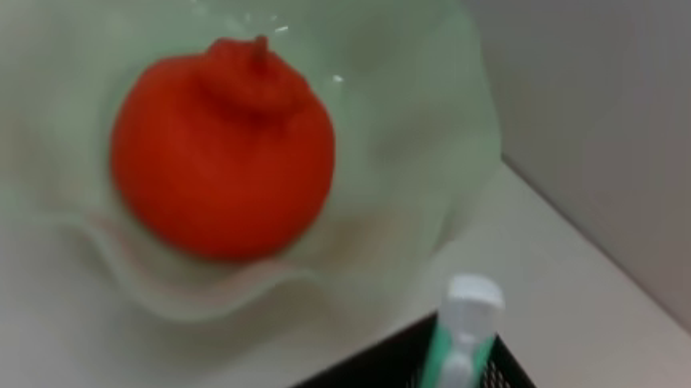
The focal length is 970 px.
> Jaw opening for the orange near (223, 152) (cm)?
7.9 centimetres
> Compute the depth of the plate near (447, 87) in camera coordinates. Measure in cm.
39.9 centimetres
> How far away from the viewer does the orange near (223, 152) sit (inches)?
13.5 inches
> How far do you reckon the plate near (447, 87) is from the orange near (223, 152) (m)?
0.105 metres
